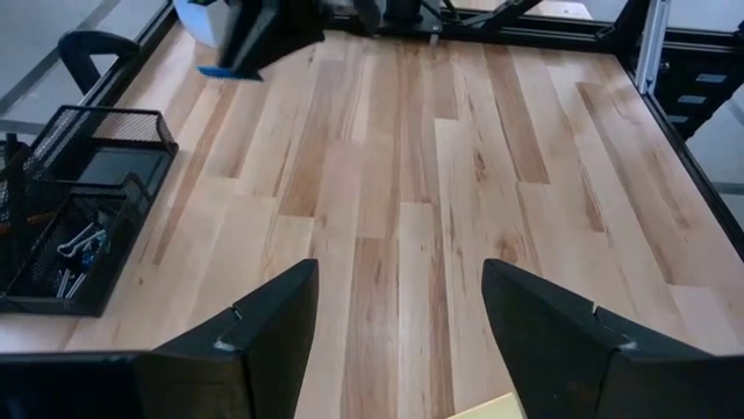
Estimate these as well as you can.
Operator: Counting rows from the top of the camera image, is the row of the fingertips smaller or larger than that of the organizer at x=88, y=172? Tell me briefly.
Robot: The row number is larger for the fingertips.
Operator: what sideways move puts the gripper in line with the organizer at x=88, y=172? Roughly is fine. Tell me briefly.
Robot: I'd say 32 cm to the left.
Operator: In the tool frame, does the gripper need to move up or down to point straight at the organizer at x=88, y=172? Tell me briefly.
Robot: It's down in the gripper's frame.
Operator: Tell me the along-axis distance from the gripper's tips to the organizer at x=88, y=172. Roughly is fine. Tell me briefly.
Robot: Close to 29 cm.
